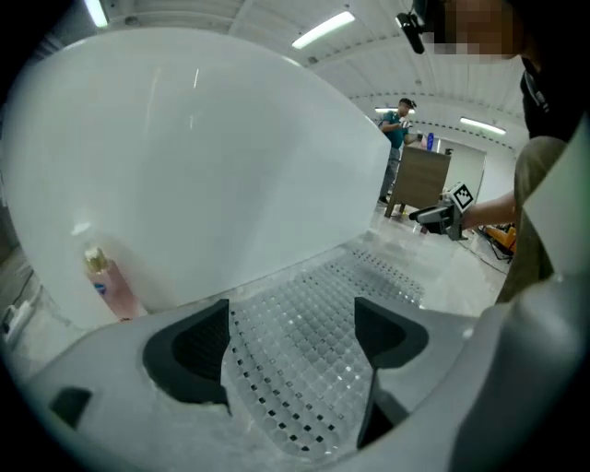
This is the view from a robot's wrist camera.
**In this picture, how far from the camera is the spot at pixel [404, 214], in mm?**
around 1644mm

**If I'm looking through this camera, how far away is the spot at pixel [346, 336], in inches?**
around 10.7in

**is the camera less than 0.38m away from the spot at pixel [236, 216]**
yes

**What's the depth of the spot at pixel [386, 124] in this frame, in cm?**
around 149.3cm

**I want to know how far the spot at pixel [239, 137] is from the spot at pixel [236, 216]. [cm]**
around 15.6cm

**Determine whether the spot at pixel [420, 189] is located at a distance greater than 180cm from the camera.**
no

